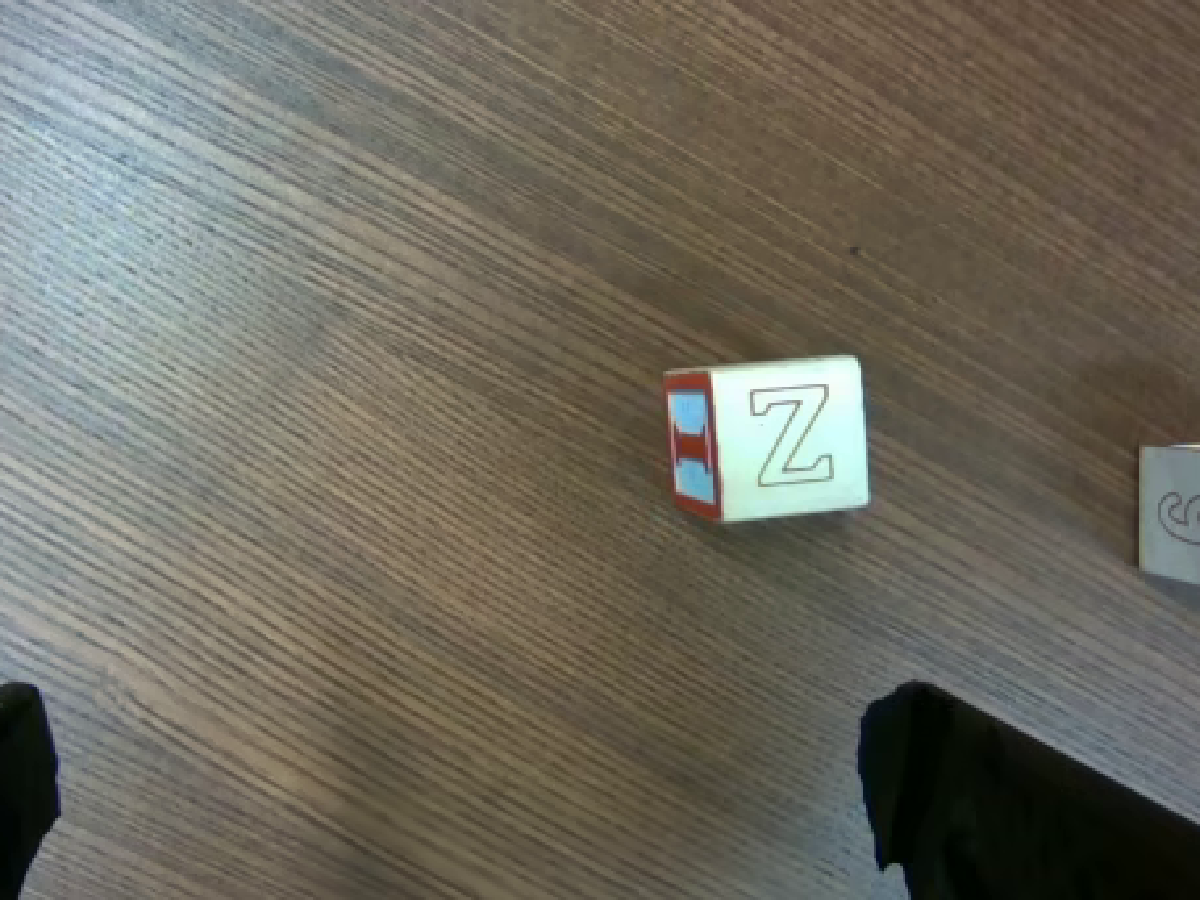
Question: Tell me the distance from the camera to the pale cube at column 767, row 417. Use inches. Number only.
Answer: 6.4

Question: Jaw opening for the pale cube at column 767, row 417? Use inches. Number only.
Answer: 1.5

